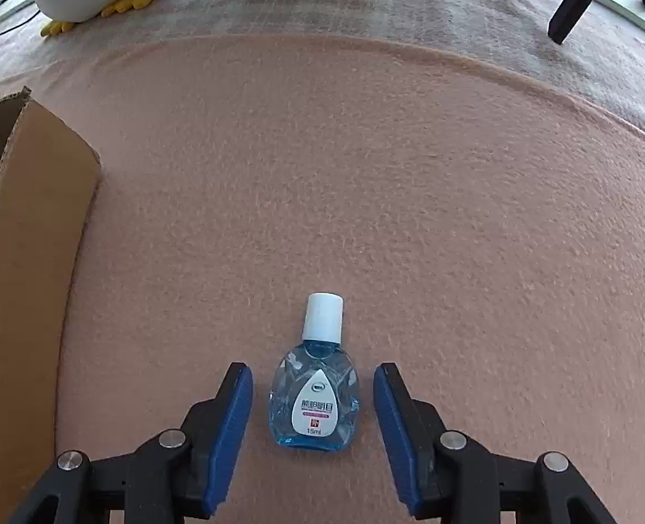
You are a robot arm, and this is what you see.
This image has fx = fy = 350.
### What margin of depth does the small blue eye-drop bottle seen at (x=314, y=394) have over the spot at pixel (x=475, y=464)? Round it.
5 centimeters

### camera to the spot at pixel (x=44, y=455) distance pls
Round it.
11 centimeters

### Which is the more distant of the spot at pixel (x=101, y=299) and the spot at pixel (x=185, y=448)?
the spot at pixel (x=101, y=299)

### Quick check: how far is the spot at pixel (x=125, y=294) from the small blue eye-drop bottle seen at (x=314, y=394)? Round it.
10 centimeters

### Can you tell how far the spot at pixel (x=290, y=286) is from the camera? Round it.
14 centimeters

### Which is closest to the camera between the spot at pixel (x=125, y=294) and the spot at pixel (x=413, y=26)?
the spot at pixel (x=125, y=294)

